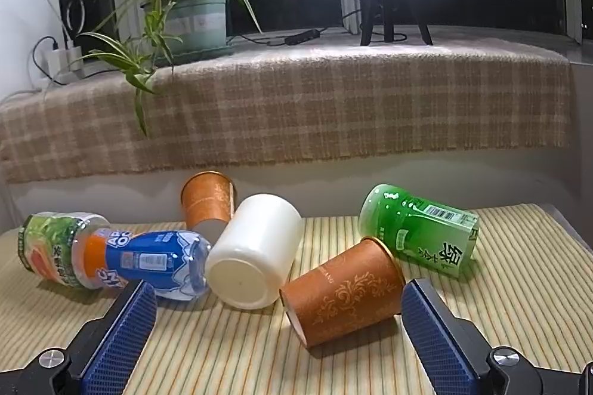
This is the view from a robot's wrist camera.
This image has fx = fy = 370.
Q: Cutting the photo along a vertical line between the green bottle @ column 433, row 235 and the white cup @ column 250, row 259, which half, right or left, would the white cup @ column 250, row 259 end up in? Format: JSON
A: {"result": "left"}
Q: If this photo were printed on thin paper and held up to a light, would the white cup @ column 250, row 259 look to the left or right of the green bottle @ column 433, row 235 when seen from the front? Format: JSON
A: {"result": "left"}
